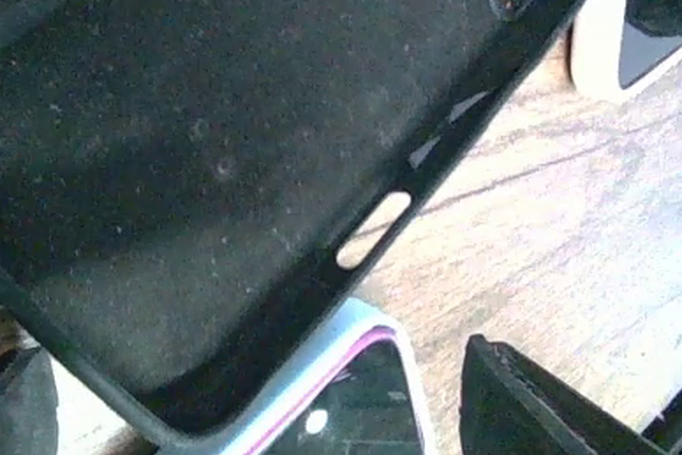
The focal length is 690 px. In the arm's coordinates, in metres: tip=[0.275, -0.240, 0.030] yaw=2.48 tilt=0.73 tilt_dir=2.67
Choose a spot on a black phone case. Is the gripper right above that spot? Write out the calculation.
Black phone case: pixel (147, 138)
Where the gripper would land: (184, 333)
Offset right in the image ≈ -0.004 m
Offset up in the image ≈ 0.033 m
Image right, in the arm's axes = (cos(yaw), sin(yaw)) = (cos(2.48), sin(2.48)) = (-0.789, 0.614)
Image up, in the arm's axes = (-sin(yaw), cos(yaw)) = (-0.614, -0.789)
Move = offset right × image right + offset up × image up = -0.004 × (-0.789, 0.614) + 0.033 × (-0.614, -0.789) = (-0.017, -0.028) m
Goal = tip + move = (0.275, -0.240) + (-0.017, -0.028) = (0.258, -0.268) m
Distance to move = √((-0.017)² + (-0.028)²) = 0.033 m
Lined up (within 0.02 m)? 0.033 ≥ 0.02, so no
